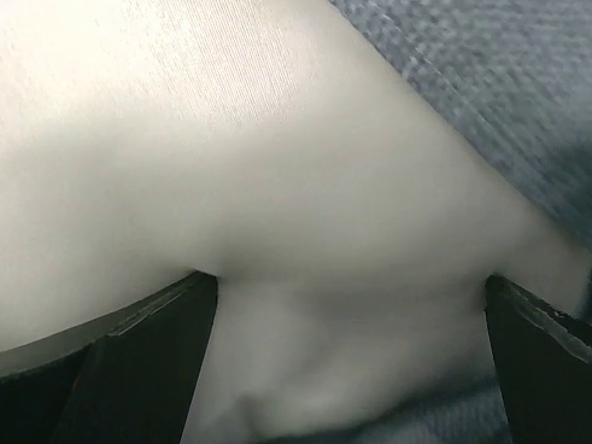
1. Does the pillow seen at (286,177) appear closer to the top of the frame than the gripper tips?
Yes
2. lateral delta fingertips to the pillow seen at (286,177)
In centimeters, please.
Left by 1.5 cm
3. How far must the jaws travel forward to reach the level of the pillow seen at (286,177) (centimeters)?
0.5 cm
